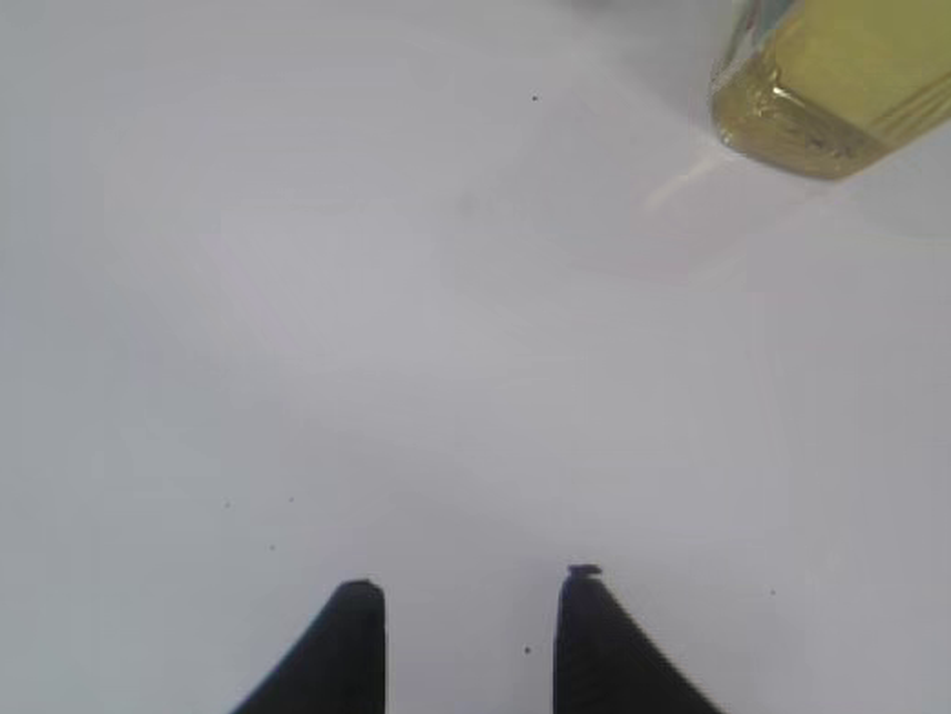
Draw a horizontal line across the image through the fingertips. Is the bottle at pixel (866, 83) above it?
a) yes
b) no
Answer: a)
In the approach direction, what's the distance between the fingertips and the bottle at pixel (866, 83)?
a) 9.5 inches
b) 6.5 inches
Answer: b)
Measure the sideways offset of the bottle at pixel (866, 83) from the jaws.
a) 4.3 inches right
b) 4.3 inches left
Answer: a)
